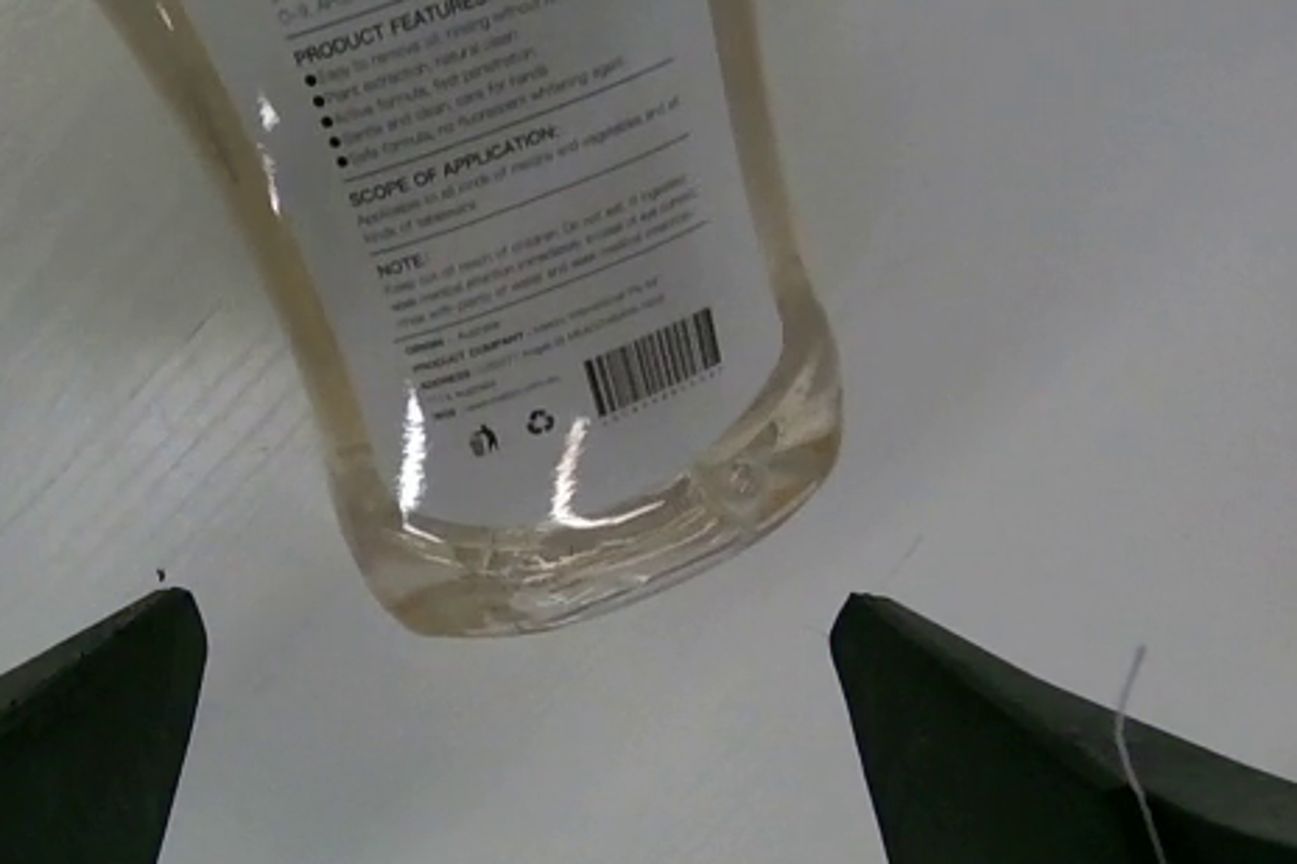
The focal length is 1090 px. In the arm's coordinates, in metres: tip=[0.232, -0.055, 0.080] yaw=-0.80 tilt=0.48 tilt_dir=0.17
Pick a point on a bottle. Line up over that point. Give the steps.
Bottle: at (454, 43)
Where the gripper would land: (482, 537)
Gap right in the image ≈ -0.003 m
Gap up in the image ≈ 0.073 m
Image right, in the arm's axes = (cos(yaw), sin(yaw)) = (cos(-0.80), sin(-0.80)) = (0.697, -0.717)
Image up, in the arm's axes = (-sin(yaw), cos(yaw)) = (0.717, 0.697)
Move = gap right * image right + gap up * image up = -0.003 * (0.697, -0.717) + 0.073 * (0.717, 0.697) = (0.050, 0.053) m
Target = tip + move = (0.232, -0.055) + (0.050, 0.053) = (0.282, -0.002) m
Distance to move = sqrt(0.050^2 + 0.053^2) = 0.073 m
Lined up before the move (within 0.02 m)? 0.073 >= 0.02, so no
